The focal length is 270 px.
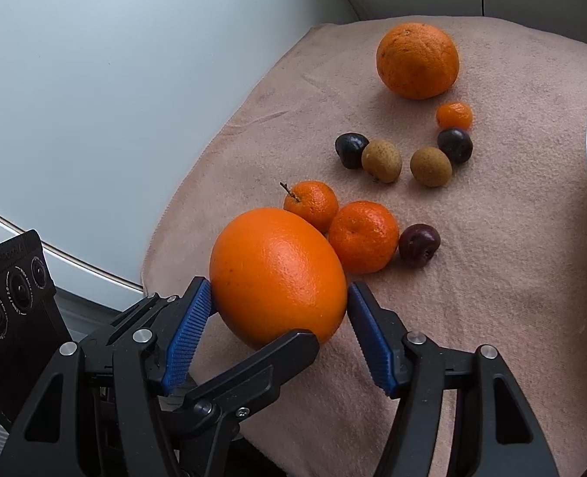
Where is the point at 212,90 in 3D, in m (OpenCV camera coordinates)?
(-0.100, -0.185, 0.288)

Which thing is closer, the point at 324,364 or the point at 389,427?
the point at 389,427

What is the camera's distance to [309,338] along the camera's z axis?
95mm

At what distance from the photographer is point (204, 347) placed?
199mm

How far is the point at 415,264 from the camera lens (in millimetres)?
135

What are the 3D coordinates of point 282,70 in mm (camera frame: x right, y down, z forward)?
(-13, -232, 319)

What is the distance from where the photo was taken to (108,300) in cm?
28.0

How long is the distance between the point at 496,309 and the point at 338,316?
85 mm

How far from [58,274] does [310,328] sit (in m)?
0.305

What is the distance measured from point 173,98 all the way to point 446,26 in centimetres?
33.3

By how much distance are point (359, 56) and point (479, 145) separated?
0.186 m

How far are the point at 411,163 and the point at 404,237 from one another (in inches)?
2.08

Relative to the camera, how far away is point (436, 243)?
127mm

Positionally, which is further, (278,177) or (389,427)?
(278,177)

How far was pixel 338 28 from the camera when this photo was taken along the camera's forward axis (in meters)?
0.301

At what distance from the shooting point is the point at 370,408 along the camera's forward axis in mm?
118

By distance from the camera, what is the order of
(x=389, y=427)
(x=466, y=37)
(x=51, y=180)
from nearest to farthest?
(x=389, y=427) < (x=466, y=37) < (x=51, y=180)

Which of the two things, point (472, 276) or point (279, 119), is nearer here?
point (472, 276)

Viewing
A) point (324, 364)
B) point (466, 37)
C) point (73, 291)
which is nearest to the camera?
point (324, 364)

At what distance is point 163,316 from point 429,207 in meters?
0.153

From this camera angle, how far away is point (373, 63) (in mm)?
231

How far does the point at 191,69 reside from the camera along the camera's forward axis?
25.7 centimetres

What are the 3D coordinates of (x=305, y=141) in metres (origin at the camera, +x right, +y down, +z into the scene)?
(0.012, -0.088, 0.234)
